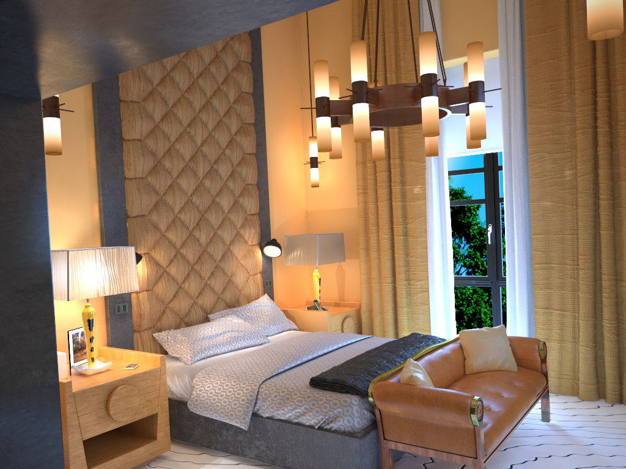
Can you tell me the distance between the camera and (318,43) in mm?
5893

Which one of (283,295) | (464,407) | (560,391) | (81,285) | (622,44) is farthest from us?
(283,295)

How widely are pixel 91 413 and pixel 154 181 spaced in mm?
1875

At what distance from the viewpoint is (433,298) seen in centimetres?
511

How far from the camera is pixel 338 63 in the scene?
575 cm

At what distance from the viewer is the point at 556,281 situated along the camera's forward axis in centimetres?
450

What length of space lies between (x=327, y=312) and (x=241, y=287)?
853 mm

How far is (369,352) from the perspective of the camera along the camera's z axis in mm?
3748

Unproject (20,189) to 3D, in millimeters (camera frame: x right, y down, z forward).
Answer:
(-1241, -239, 2299)

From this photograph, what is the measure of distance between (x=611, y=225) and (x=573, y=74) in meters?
1.25

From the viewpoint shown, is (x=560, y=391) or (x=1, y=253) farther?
(x=560, y=391)

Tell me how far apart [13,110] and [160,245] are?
6.96 feet

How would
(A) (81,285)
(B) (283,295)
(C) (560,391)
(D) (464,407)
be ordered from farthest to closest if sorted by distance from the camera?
(B) (283,295) → (C) (560,391) → (A) (81,285) → (D) (464,407)

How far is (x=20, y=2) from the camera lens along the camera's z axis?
4.60 feet

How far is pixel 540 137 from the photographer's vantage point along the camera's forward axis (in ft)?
14.7

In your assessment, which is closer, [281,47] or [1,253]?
[1,253]

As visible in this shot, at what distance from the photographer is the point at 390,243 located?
17.4ft

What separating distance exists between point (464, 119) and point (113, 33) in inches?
165

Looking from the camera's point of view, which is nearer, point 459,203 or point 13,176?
point 13,176

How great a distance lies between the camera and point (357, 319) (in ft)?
18.5

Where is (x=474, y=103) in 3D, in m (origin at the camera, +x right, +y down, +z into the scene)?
(0.90, -0.79, 3.02)

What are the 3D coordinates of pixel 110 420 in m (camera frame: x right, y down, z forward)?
(-1.21, 1.05, 3.25)

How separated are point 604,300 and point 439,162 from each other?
72.1 inches
